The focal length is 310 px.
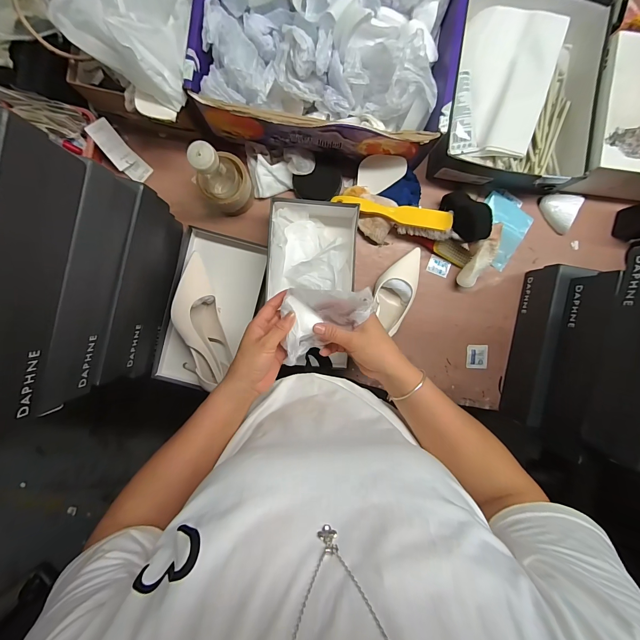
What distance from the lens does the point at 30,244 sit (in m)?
0.301

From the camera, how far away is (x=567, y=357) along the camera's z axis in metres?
0.529

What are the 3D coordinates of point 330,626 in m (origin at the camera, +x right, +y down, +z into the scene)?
(0.006, 0.171, 0.174)

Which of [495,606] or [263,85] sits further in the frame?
[263,85]

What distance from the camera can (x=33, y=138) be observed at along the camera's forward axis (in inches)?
11.03

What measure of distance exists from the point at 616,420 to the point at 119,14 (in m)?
0.879

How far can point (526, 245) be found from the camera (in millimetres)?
645

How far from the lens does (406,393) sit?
390 mm

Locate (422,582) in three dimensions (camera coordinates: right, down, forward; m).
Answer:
(0.062, 0.158, 0.189)

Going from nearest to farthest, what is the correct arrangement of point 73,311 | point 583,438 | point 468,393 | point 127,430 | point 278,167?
1. point 73,311
2. point 583,438
3. point 278,167
4. point 468,393
5. point 127,430

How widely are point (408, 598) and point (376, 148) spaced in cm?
59.0

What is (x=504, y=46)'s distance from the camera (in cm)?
57.6

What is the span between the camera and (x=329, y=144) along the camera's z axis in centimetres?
55.4

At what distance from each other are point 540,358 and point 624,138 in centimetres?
39.2

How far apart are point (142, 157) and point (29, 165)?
0.387 metres

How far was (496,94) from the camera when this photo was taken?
59.0cm

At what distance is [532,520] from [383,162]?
55.5 centimetres

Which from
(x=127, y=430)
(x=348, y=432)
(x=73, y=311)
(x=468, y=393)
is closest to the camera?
(x=348, y=432)

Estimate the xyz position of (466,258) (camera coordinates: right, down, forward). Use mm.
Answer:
(292, -122, 624)

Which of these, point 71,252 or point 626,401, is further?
point 626,401

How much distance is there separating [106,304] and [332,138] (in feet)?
1.449

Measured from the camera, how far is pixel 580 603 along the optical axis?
193 millimetres

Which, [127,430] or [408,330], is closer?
[408,330]
